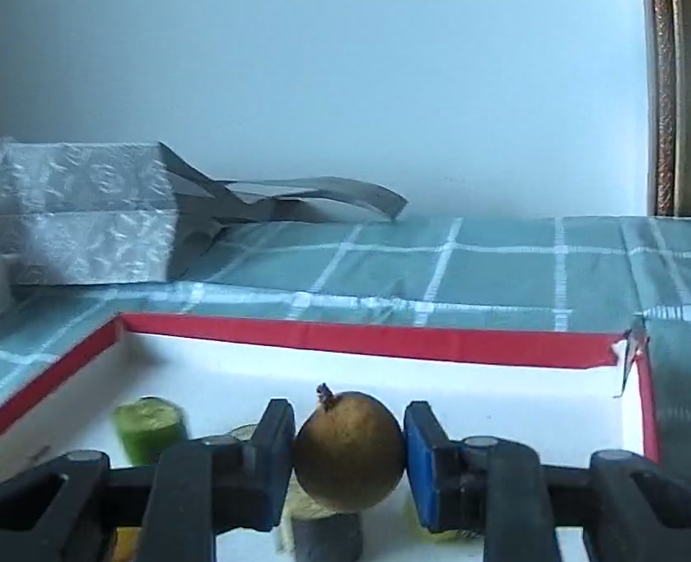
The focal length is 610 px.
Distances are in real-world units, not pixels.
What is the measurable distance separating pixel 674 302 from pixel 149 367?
0.348 m

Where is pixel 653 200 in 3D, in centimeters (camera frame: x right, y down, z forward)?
(31.0, -7.9, 56.0)

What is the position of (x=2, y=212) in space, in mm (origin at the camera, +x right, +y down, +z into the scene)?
(-322, -63, 510)

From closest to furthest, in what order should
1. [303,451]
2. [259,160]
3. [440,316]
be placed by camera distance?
[303,451] < [440,316] < [259,160]

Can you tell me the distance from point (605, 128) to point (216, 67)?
0.480 meters

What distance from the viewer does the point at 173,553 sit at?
0.064 metres

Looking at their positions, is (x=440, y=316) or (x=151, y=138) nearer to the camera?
(x=440, y=316)

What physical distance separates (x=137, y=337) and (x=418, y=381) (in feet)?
0.614

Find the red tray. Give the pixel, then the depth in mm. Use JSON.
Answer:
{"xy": [370, 339], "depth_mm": 335}

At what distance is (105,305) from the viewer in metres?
0.481

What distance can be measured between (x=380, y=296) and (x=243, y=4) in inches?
18.08

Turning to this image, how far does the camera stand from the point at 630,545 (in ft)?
0.211

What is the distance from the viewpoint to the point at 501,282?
0.438 metres

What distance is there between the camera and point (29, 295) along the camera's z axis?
51.9 cm

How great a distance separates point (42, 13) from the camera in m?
0.770

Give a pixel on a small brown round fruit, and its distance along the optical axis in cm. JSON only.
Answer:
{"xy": [350, 453], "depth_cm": 12.1}

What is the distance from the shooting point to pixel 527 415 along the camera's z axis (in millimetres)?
291

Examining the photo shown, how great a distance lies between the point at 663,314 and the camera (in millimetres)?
359

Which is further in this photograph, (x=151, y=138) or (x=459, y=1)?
(x=151, y=138)
